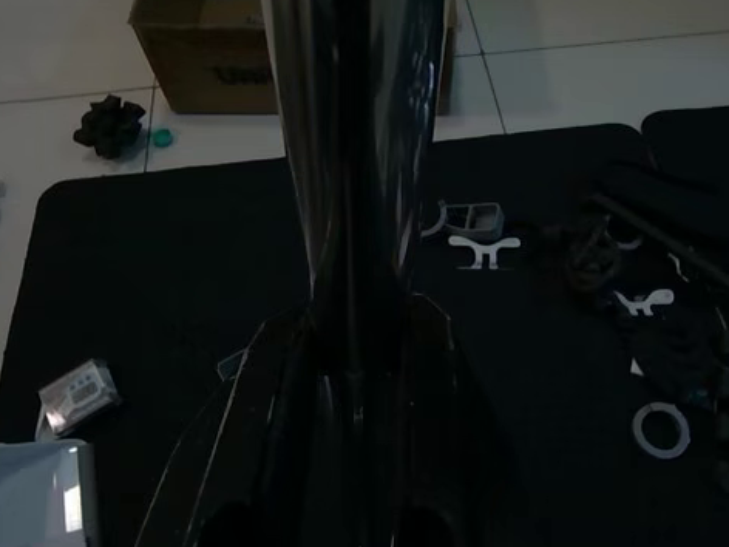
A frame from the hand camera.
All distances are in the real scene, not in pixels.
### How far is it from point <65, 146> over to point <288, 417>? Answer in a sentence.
A string stretched from point <65, 146> to point <288, 417> would measure 1075 mm.

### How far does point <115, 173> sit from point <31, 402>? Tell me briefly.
Point <31, 402> and point <115, 173> sit about 357 mm from each other.

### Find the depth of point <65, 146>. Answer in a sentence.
From where the picture was taken, point <65, 146> is about 1020 mm away.

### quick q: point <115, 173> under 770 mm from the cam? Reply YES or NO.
NO.

